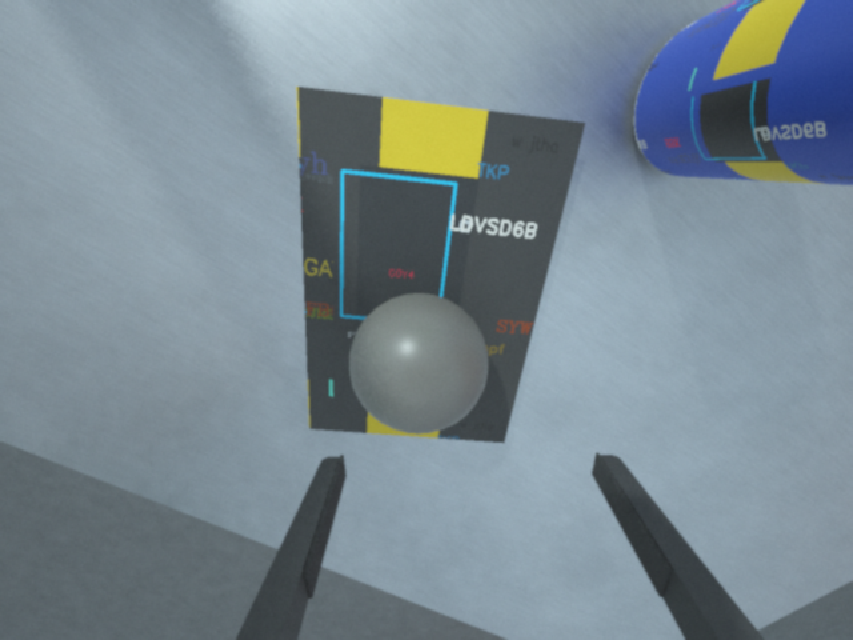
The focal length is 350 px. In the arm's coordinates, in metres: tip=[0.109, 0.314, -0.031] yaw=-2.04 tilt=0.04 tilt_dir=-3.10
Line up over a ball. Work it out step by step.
Ball: at (419, 363)
Spot straight below the gripper: (452, 365)
Offset right in the image ~ -0.014 m
Offset up in the image ~ 0.003 m
Image right, in the arm's axes = (cos(yaw), sin(yaw)) = (cos(-2.04), sin(-2.04)) = (-0.452, -0.892)
Image up, in the arm's axes = (-sin(yaw), cos(yaw)) = (0.892, -0.452)
Move = offset right * image right + offset up * image up = -0.014 * (-0.452, -0.892) + 0.003 * (0.892, -0.452) = (0.009, 0.011) m
New position = tip + move = (0.109, 0.314) + (0.009, 0.011) = (0.118, 0.325) m
Distance to move = sqrt(0.009**2 + 0.011**2) = 0.014 m
Lined up to begin with (within 0.02 m)? 0.014 < 0.02, so yes
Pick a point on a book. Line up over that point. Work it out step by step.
Book: at (425, 232)
Spot straight below the gripper: (452, 365)
Offset right in the image ~ -0.009 m
Offset up in the image ~ 0.042 m
Image right, in the arm's axes = (cos(yaw), sin(yaw)) = (cos(-2.04), sin(-2.04)) = (-0.452, -0.892)
Image up, in the arm's axes = (-sin(yaw), cos(yaw)) = (0.892, -0.452)
Move = offset right * image right + offset up * image up = -0.009 * (-0.452, -0.892) + 0.042 * (0.892, -0.452) = (0.042, -0.011) m
New position = tip + move = (0.109, 0.314) + (0.042, -0.011) = (0.151, 0.303) m
Distance to move = sqrt(0.042**2 + (-0.011)**2) = 0.043 m
Lined up to begin with (within 0.02 m)? 0.043 >= 0.02, so no
